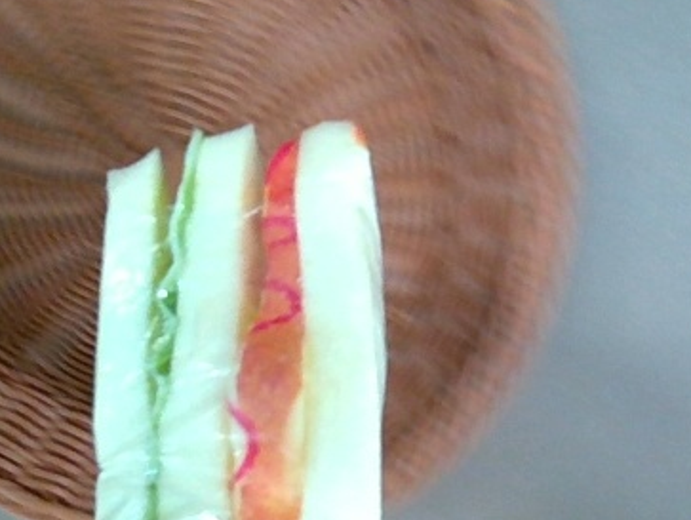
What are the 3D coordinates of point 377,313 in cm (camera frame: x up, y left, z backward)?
(-0.9, -0.5, -11.8)

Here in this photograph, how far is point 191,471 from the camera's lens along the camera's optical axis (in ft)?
0.34

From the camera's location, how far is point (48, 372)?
31.8cm

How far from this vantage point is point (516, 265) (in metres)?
0.27

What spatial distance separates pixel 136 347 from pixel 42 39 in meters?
0.22

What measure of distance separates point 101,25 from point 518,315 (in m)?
0.19

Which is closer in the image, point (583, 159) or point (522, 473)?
point (583, 159)

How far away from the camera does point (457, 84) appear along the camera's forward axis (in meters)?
0.28

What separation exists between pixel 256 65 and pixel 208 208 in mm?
179

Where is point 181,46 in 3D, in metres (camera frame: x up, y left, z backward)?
(0.080, 0.062, -0.292)

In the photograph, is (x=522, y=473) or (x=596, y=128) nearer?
(x=596, y=128)

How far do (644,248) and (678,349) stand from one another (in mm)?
50

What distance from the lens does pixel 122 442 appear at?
108 mm

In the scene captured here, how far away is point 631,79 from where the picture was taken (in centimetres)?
29.7

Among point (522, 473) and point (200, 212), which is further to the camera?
point (522, 473)

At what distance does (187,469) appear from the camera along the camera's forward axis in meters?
0.10

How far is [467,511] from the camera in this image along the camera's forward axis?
1.139 ft

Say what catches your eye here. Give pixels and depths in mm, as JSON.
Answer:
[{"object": "sandwich", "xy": [240, 454], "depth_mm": 104}]
